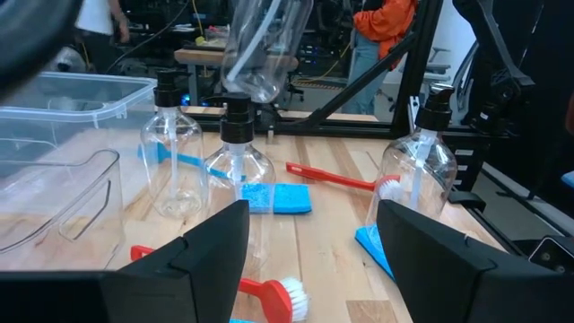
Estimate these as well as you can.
Suppose this photo were printed on window glass so it reads correctly from indoors. Seen from indoors, is the sponge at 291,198 to the left or right of the black bottle cap at 433,115?
[A] right
[B] left
B
To move the black bottle cap at 433,115 onto the spot of the sponge by the shortest path, which way does it go in the image, right or left?
[A] left
[B] right
A
If objects in the photo were listed from top to bottom, which of the black bottle cap at 433,115 or the sponge would come earlier?
[A] the sponge
[B] the black bottle cap
B
Using a camera frame where z increases straight out from the lens, is the z value of the black bottle cap at 433,115 smaller than that of the sponge?
[A] yes
[B] no
A
